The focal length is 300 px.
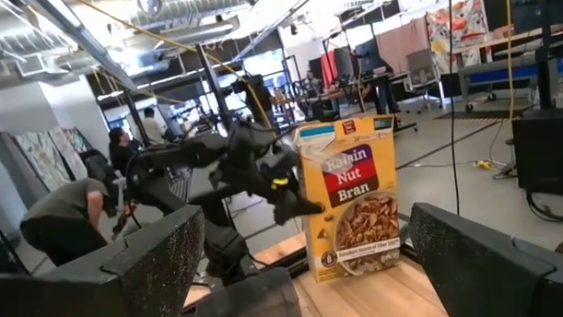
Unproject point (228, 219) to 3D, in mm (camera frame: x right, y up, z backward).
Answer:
(-217, -254, -1235)

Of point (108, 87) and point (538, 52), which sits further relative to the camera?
point (108, 87)

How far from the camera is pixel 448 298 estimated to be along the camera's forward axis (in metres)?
0.08

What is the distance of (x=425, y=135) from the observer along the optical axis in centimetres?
432.6

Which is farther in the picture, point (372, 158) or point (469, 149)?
point (469, 149)

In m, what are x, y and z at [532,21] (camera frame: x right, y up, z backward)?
(1.903, 1.038, -2.242)

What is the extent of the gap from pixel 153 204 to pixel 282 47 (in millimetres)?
5005

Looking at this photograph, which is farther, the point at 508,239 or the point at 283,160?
the point at 283,160

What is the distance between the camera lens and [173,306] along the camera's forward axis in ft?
0.27

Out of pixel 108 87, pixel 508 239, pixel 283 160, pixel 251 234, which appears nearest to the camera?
pixel 508 239

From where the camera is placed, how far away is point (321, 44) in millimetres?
5202

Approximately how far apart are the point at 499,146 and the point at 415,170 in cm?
92.3

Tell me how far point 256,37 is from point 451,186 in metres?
4.08

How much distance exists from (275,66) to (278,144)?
500.0 centimetres

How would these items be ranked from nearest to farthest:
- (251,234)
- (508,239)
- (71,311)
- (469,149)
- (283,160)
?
(71,311) < (508,239) < (283,160) < (251,234) < (469,149)

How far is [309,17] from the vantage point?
5.19 m

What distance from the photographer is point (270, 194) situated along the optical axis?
1.852 feet

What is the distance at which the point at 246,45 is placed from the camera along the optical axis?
5.33 meters

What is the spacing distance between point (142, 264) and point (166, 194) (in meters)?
0.68

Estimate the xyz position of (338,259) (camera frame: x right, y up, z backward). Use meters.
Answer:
(0.120, -0.212, -0.625)

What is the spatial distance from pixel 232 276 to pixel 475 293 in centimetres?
65.7

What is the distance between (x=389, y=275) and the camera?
63.5cm

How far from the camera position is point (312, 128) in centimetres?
55.5
